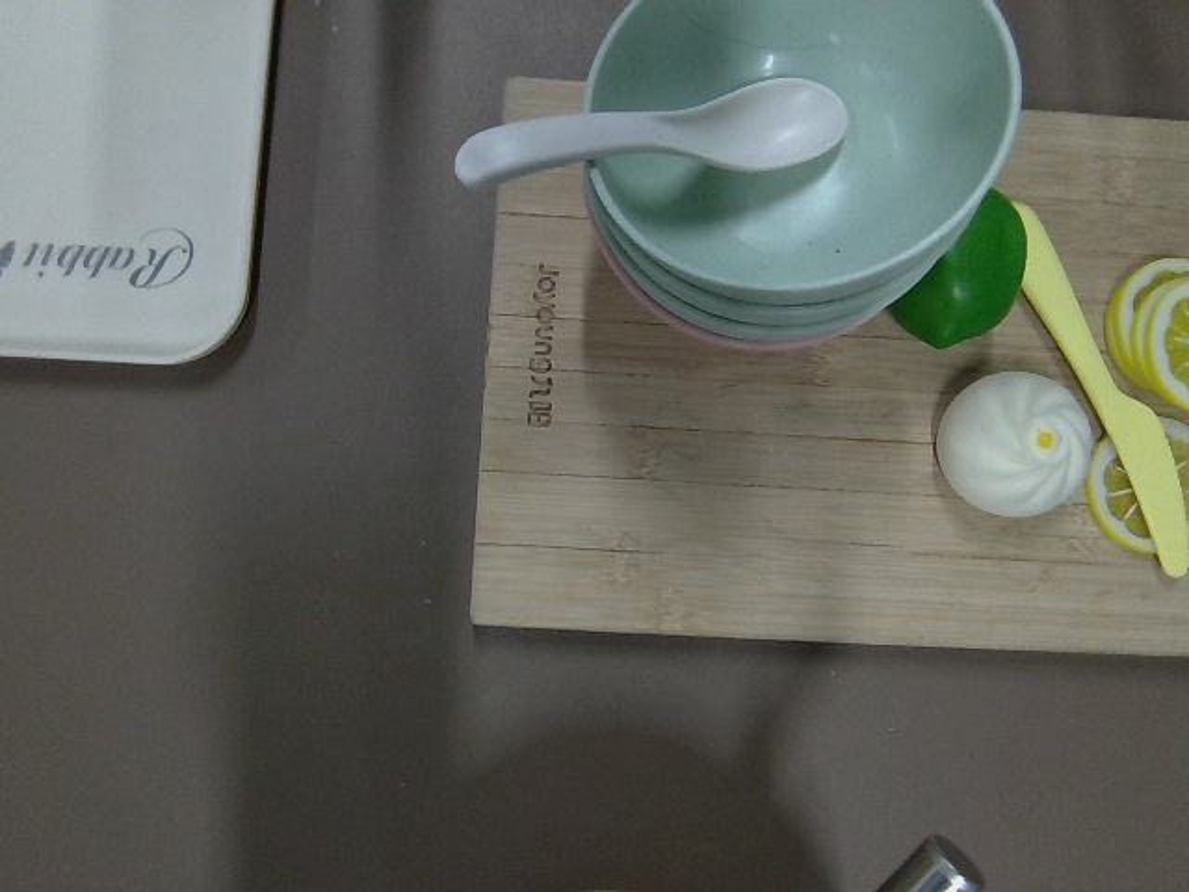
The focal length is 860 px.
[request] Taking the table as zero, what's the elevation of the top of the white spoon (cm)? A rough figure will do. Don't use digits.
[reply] Twelve centimetres
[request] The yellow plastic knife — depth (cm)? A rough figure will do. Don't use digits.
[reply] Thirty-six centimetres
